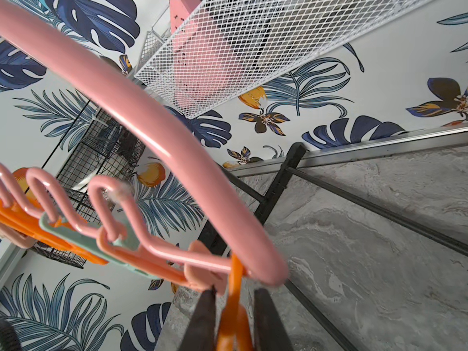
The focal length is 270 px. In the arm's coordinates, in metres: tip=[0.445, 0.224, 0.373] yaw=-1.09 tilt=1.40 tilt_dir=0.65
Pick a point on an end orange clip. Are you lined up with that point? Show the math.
End orange clip: pixel (232, 338)
Where the gripper would land, going straight down: below the picture
Offset right in the picture ≈ 0.010 m
Offset up in the picture ≈ -0.015 m, ignoring height (the point only appears above the landing spot because of the viewpoint)
Picture right, in the arm's axes = (cos(yaw), sin(yaw)) = (cos(-1.09), sin(-1.09)) = (0.462, -0.887)
Picture up, in the arm's axes = (-sin(yaw), cos(yaw)) = (0.887, 0.462)
Move = offset right · picture right + offset up · picture up = 0.010 · (0.462, -0.887) + (-0.015) · (0.887, 0.462) = (-0.009, -0.016) m
Target = tip + move = (0.445, 0.224) + (-0.009, -0.016) = (0.436, 0.208) m
Distance to move = √((-0.009)² + (-0.016)²) = 0.018 m
Lined up (within 0.02 m)? 0.018 < 0.02, so yes
